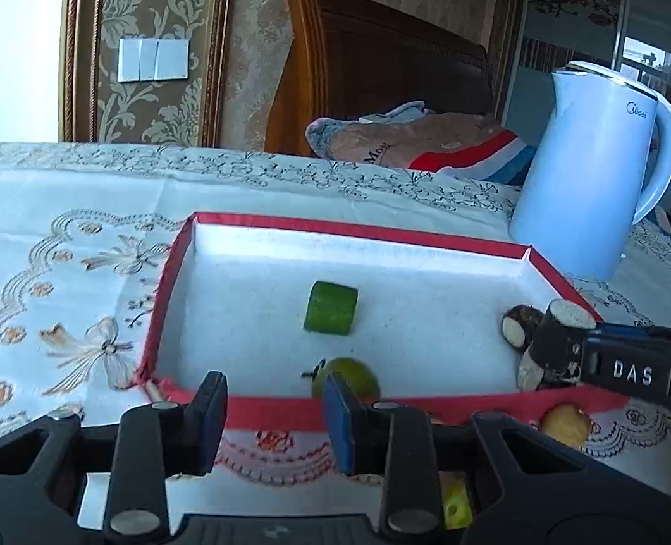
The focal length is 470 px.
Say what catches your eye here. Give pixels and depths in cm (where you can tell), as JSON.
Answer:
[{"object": "red-rimmed box", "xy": [344, 227], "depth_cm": 39.2}, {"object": "yellow-brown fruit", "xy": [565, 425], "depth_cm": 24.7}, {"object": "round green fruit", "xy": [347, 377]}, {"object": "pale blue kettle", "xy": [590, 172], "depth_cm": 46.0}]

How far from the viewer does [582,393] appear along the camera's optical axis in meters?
0.26

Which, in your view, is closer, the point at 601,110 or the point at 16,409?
the point at 16,409

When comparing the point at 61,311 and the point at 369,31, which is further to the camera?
the point at 369,31

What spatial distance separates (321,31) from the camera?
1.19 meters

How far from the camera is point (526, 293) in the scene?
42.0 centimetres

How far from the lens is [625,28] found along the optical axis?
2.76m

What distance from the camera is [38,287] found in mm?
287

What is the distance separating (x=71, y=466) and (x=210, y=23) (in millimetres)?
1083

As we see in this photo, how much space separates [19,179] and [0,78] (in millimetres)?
406

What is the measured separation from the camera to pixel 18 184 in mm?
427

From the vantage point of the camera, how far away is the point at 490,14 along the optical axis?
2.50 metres

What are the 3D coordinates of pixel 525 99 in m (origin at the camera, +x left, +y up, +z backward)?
(-1.551, 1.359, -3.409)

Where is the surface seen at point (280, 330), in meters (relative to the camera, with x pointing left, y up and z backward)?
(0.036, -0.038, -0.306)

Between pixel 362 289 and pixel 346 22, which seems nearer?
pixel 362 289

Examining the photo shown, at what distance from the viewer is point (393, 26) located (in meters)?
1.55

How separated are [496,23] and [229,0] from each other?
7.421 feet

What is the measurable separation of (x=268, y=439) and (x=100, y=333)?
125mm
